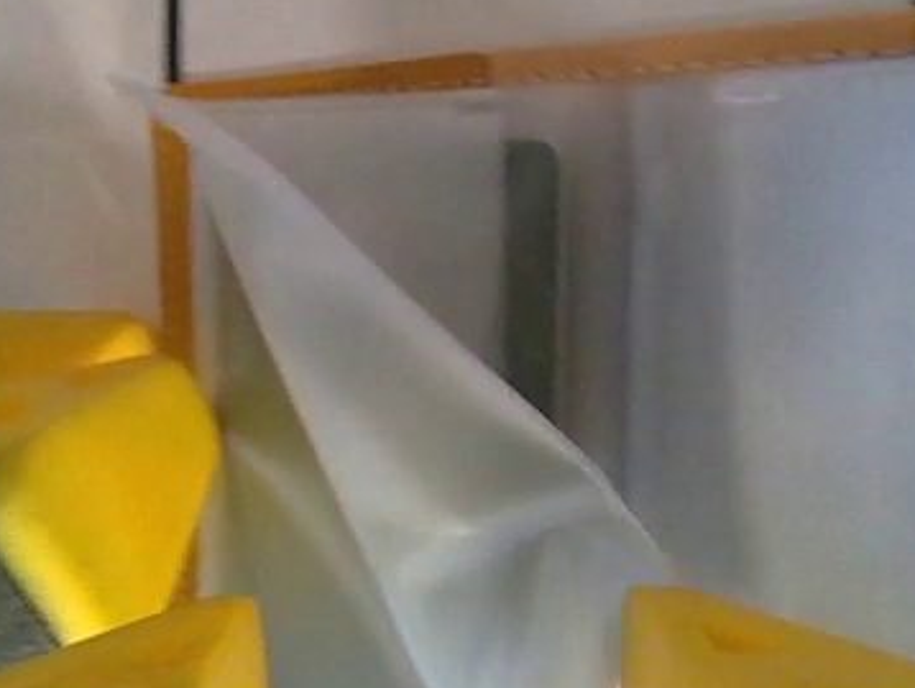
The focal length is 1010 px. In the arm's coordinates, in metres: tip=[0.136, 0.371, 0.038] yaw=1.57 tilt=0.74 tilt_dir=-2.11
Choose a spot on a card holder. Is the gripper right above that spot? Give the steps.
Card holder: at (622, 62)
Where the gripper would land: (536, 587)
Gap right in the image ≈ 0.006 m
Gap up in the image ≈ 0.054 m
Image right, in the arm's axes = (cos(yaw), sin(yaw)) = (cos(1.57), sin(1.57)) = (0.001, 1.000)
Image up, in the arm's axes = (-sin(yaw), cos(yaw)) = (-1.000, 0.001)
Move = gap right × image right + gap up × image up = 0.006 × (0.001, 1.000) + 0.054 × (-1.000, 0.001) = (-0.054, 0.006) m
Target = tip + move = (0.136, 0.371) + (-0.054, 0.006) = (0.082, 0.377) m
Distance to move = √((-0.054)² + 0.006²) = 0.054 m
Lined up (within 0.02 m)? 0.054 ≥ 0.02, so no
